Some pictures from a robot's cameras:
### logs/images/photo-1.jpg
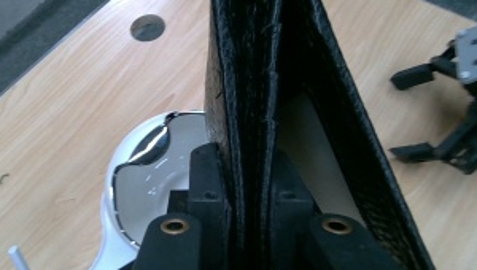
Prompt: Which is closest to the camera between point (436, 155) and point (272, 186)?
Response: point (272, 186)

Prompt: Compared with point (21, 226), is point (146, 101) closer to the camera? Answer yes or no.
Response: No.

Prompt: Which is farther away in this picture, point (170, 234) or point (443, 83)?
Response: point (443, 83)

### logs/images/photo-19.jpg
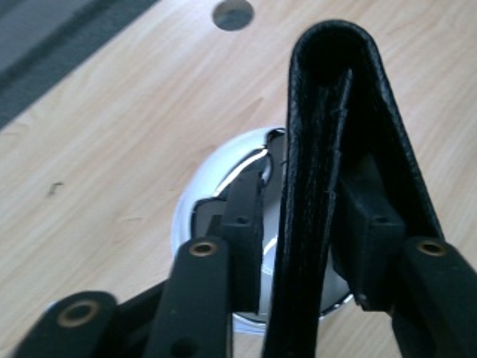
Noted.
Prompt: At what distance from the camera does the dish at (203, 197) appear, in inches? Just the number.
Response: 7.4

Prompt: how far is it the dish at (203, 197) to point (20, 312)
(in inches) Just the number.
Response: 9.1

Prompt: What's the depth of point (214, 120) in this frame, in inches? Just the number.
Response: 13.2

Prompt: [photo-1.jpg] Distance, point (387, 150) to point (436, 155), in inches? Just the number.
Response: 2.1

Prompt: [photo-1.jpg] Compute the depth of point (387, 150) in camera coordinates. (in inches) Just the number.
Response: 15.7

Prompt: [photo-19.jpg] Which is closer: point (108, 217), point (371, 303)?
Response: point (371, 303)

